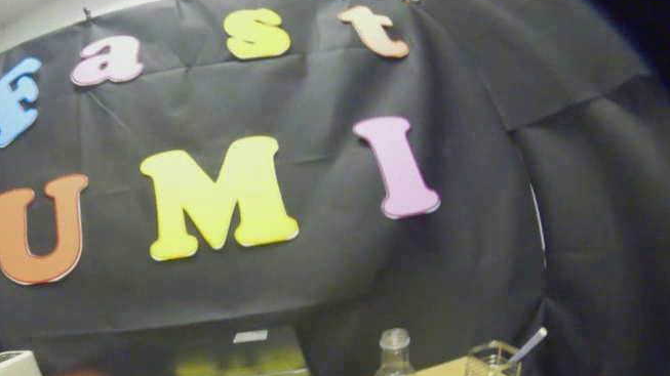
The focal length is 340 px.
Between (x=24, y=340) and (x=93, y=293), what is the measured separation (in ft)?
0.870

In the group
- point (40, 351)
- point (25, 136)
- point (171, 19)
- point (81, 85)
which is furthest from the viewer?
point (171, 19)

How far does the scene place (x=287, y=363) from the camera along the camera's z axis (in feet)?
0.993

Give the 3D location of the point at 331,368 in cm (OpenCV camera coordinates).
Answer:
(2.2, 46.6, 67.6)

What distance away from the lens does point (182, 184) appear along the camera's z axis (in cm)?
74.8

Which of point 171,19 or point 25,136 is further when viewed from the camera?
point 171,19

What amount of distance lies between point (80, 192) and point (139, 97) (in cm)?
34.9

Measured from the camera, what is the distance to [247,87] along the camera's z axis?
90.0cm

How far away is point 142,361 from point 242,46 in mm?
1003

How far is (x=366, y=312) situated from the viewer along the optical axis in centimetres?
74.4

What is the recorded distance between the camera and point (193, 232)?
0.714 m

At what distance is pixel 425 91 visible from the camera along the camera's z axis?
3.376ft

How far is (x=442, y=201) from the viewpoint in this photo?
0.908 meters

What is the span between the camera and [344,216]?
0.812 m

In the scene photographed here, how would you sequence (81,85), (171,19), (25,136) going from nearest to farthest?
(25,136)
(81,85)
(171,19)

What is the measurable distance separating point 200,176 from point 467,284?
0.778m

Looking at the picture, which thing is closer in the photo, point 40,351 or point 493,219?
point 40,351

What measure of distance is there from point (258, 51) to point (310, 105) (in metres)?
0.272

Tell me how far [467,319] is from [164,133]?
99.2cm

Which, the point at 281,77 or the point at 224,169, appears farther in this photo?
the point at 281,77

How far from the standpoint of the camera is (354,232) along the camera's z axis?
0.804m

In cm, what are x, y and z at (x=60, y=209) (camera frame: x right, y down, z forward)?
(-66.3, 2.5, 61.3)

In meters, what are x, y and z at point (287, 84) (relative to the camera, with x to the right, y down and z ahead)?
(-0.113, -0.350, 0.942)
